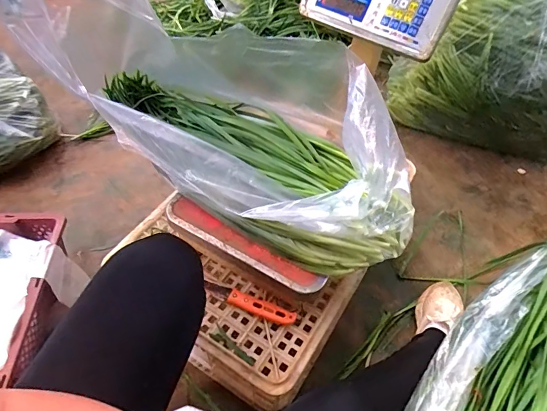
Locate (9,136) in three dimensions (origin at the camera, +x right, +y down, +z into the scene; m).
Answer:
(-0.595, -0.157, 0.890)

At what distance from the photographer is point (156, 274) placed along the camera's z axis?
48.5 cm

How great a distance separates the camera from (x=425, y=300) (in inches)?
30.95

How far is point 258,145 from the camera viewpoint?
57.9 cm

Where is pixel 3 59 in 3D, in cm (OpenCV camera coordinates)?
(-70.5, -38.1, 103.0)

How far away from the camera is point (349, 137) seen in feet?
1.52

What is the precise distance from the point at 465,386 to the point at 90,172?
0.90 meters

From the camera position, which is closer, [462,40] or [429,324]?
[429,324]

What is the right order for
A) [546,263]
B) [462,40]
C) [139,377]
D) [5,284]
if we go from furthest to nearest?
[462,40], [5,284], [546,263], [139,377]

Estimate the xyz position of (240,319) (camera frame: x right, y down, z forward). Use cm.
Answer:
(-5.3, 18.5, 63.1)

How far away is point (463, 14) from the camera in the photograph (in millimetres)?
852

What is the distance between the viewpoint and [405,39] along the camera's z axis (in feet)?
1.96

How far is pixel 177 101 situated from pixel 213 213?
0.670ft

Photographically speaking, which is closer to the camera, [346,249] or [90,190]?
[346,249]

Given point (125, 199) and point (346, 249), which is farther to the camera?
point (125, 199)

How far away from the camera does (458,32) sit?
0.87m

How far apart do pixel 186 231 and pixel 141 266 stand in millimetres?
152

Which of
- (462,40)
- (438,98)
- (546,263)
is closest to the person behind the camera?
(546,263)

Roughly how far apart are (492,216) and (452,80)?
354 millimetres

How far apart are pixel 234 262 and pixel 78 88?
0.32m

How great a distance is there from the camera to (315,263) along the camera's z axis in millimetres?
573

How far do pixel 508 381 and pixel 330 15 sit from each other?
59.3 centimetres

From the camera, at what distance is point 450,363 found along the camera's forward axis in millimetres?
468
